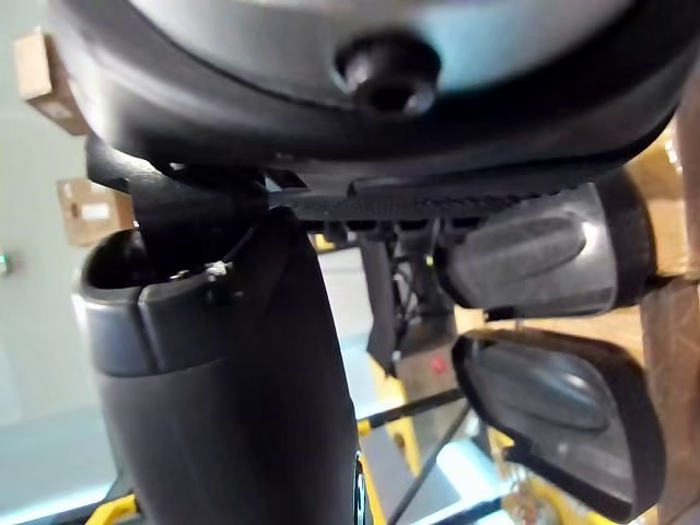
**Tell me how far into the scene the point at <632, 154> sits, measured from the camera. A rough figure will do.**
around 6 centimeters

**depth from camera for the point at <251, 170>
A rough figure will do.**
around 6 centimeters

**what's the real distance the point at <325, 452> to the point at <571, 175>
A rough figure will do.**
around 8 centimeters

**Camera-to-point at <677, 199> range? A rough figure will do.**
around 22 centimeters

**Check whether the distance from the camera to the point at <301, 357> is below 20 centimeters. Write 1 for yes and 0 for no.**
1

**What is the depth value of the point at <310, 369>? A rough figure will do.**
around 7 centimeters

